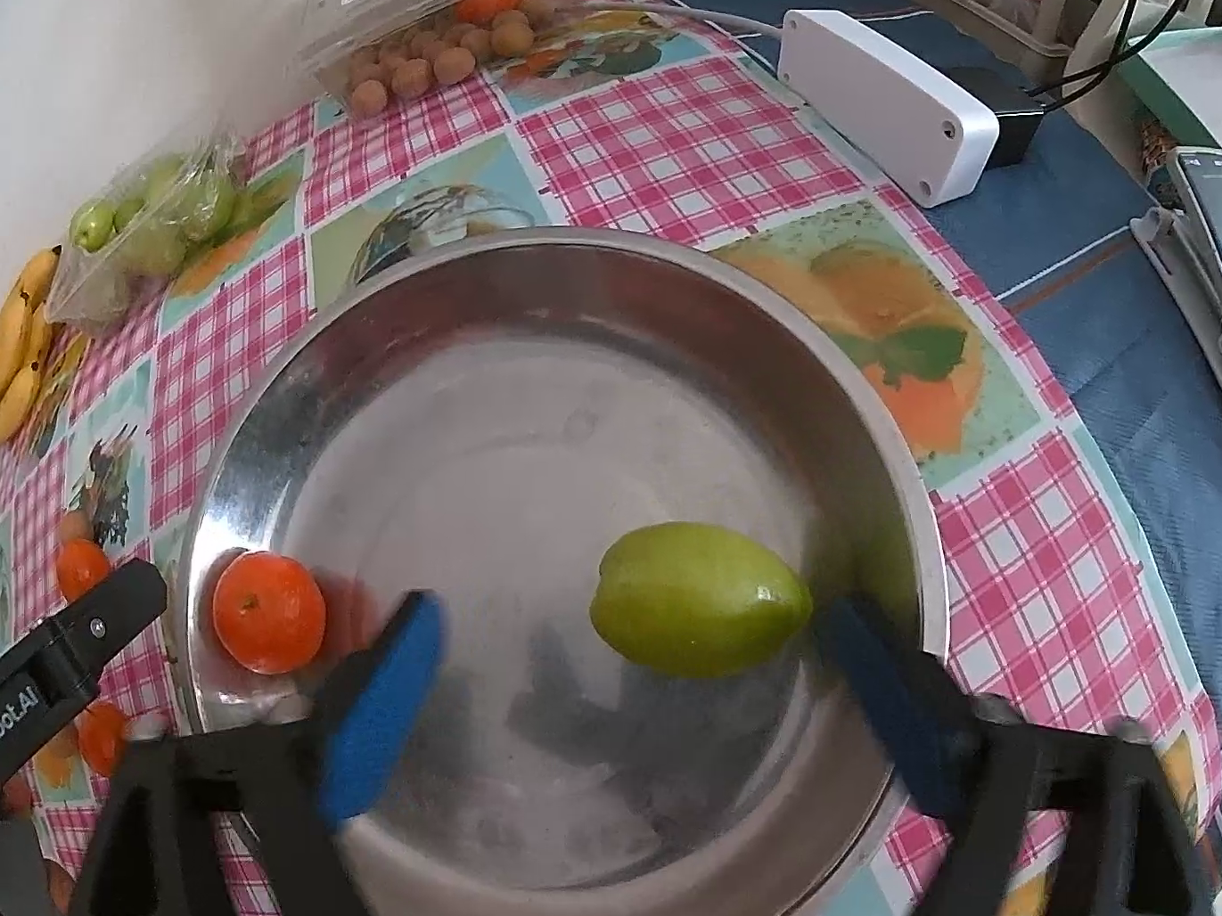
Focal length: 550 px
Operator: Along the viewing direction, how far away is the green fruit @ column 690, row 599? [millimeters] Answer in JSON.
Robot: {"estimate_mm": 116}
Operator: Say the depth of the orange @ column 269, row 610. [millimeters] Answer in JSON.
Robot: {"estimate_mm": 133}
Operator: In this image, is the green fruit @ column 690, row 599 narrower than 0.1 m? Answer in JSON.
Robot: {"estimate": true}
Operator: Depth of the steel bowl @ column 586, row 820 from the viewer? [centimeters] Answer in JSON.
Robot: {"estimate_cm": 13.0}
